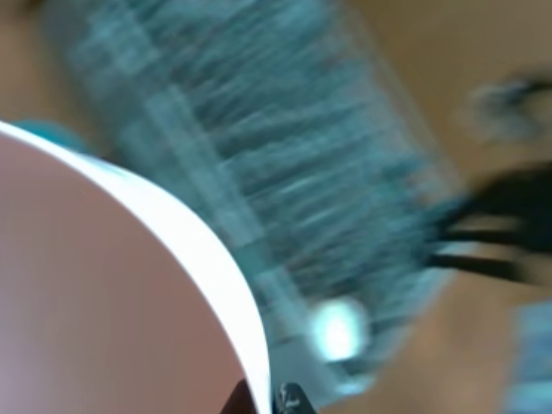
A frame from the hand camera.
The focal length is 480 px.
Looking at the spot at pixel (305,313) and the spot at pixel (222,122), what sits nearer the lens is the spot at pixel (305,313).
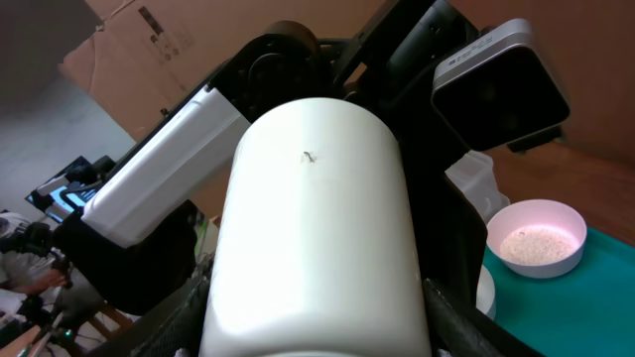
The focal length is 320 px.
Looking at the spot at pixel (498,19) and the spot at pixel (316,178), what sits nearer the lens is the spot at pixel (316,178).
